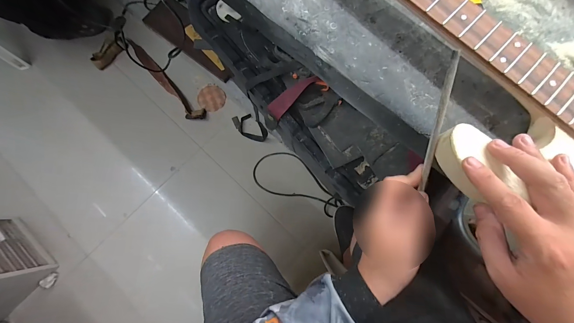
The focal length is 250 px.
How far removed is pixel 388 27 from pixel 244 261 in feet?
1.545

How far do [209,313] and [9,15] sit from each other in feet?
4.619

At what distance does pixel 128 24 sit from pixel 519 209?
1592 millimetres

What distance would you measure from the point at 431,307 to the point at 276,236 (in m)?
0.691

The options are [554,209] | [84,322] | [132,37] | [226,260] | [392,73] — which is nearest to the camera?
[554,209]

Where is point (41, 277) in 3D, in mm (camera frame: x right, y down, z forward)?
(-892, 421, 916)

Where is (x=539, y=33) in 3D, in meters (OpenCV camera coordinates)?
(0.337, -0.171, 0.336)

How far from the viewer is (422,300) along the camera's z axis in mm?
413

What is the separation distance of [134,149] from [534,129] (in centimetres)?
152.8

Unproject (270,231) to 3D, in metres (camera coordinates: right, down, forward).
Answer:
(-0.068, 0.291, 1.044)

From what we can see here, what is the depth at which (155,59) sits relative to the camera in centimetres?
122.6

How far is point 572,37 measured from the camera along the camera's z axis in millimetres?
335

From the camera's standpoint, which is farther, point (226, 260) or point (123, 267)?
point (123, 267)

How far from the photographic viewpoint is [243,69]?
720 mm

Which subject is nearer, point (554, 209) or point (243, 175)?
point (554, 209)

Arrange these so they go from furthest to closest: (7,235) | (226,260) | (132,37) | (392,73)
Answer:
(132,37)
(7,235)
(226,260)
(392,73)

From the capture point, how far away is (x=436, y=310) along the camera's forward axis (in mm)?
407

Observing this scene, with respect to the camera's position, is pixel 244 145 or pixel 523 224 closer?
pixel 523 224

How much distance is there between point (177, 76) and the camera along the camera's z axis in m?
1.160

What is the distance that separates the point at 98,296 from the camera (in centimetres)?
104.4

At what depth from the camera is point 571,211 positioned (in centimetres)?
20.5

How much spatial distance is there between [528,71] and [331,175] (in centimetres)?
44.1

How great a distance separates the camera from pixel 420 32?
1.104ft
